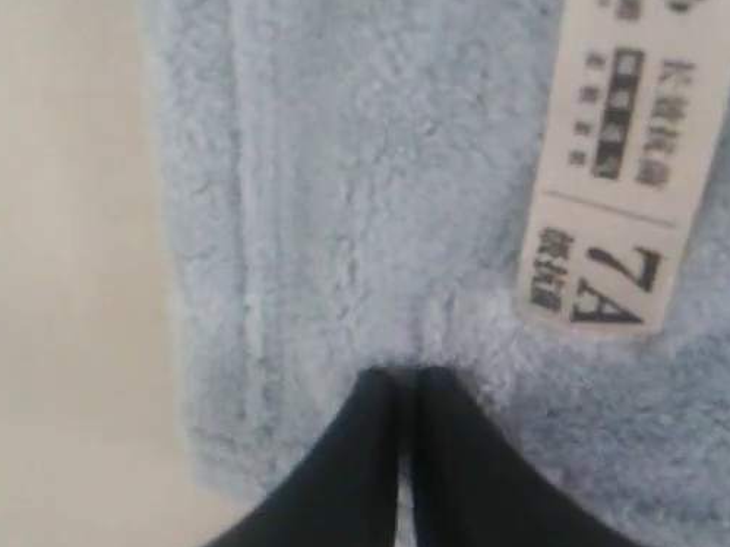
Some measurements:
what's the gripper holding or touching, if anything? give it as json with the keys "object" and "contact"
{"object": "light blue-grey fluffy cloth", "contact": "seems to be touching or pinching it"}
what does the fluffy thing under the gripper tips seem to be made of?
soft, towel-like fabric
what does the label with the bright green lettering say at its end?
the lettering is actually dark, not green, and it says 7A at the end.
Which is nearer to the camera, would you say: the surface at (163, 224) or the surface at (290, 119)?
The surface at (290, 119)
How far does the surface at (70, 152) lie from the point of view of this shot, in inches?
Approx. 5.5 inches
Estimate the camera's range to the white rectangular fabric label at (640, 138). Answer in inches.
Approx. 3.4 inches
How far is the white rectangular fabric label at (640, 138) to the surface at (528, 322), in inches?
Approx. 1.3 inches
